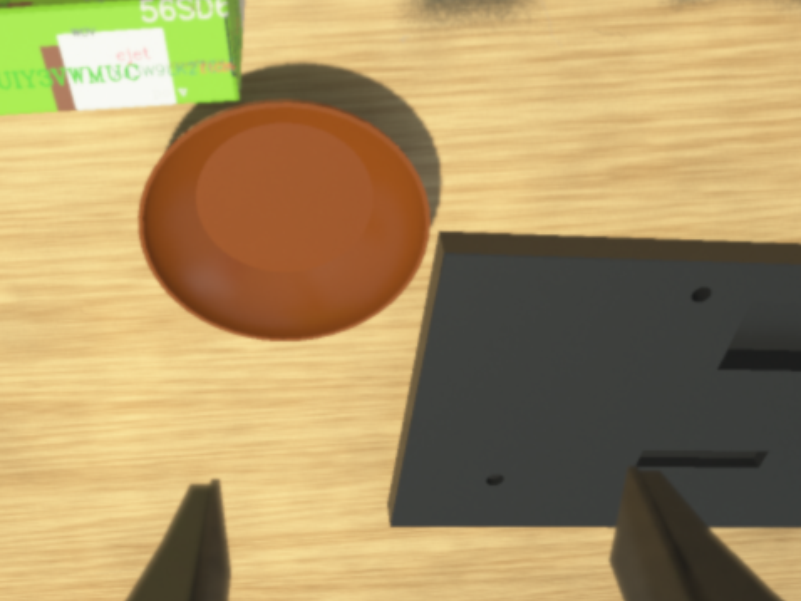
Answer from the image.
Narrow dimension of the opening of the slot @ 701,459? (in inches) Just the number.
0.4

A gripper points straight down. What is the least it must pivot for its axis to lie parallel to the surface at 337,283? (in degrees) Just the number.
49

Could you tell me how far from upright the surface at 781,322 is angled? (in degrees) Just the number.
90

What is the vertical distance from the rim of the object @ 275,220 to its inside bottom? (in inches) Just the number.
0.7

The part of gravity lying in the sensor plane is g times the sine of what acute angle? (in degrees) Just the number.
41

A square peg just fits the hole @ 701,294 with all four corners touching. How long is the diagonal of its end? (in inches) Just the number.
0.3

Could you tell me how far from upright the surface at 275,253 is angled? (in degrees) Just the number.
90

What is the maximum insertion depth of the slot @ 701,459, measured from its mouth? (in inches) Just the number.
0.2

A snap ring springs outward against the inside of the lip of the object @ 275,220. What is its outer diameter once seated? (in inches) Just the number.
3.3

